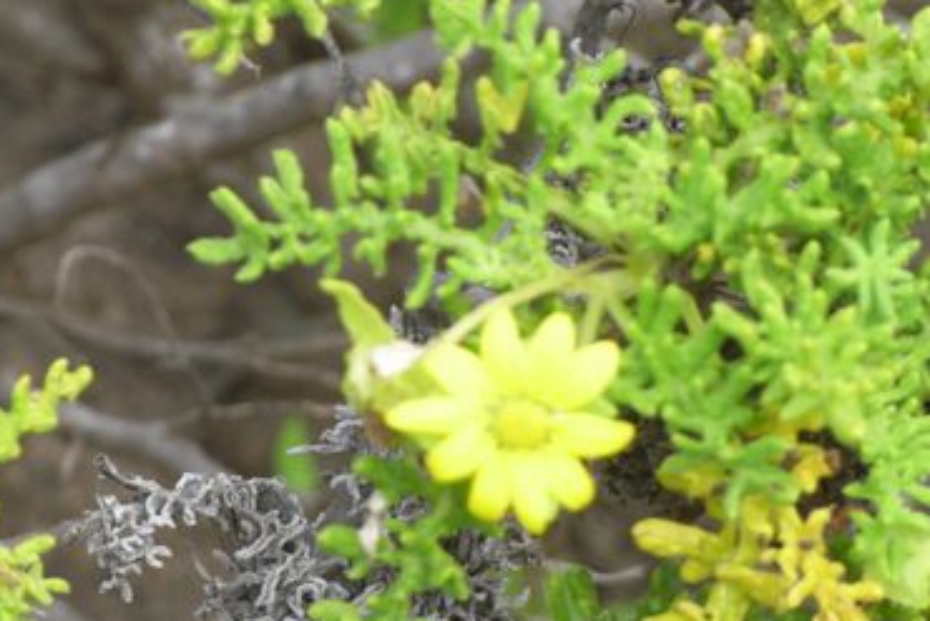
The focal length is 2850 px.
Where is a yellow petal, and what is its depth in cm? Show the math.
Location: (431, 416)
Opposite edges: (385, 418), (478, 411)
Span in the image = √((478 - 385)² + (418 - 411)²) = 93 px
Physical span ≈ 1.0 cm
Depth = focal length × physical span / span in the image = 2850 × 1.0 / 93 = 30.6 cm
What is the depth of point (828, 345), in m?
0.31
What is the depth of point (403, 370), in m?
0.31
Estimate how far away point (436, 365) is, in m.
0.31
